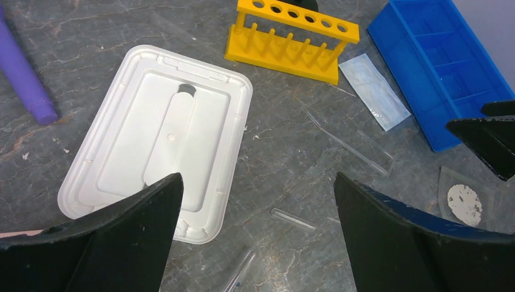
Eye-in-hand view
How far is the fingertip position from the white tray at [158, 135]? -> The distance separating the white tray at [158, 135] from the fingertips is 31.0 cm.
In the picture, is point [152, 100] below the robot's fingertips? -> No.
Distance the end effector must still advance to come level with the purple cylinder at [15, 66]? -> Ignoring sideways offset, the purple cylinder at [15, 66] is ahead of the fingertips along the approach axis by 24.2 cm.
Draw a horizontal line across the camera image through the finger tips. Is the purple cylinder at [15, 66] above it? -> Yes.
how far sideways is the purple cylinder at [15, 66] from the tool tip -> The left/right gap between the gripper fingers and the purple cylinder at [15, 66] measures 34.3 cm to the left.
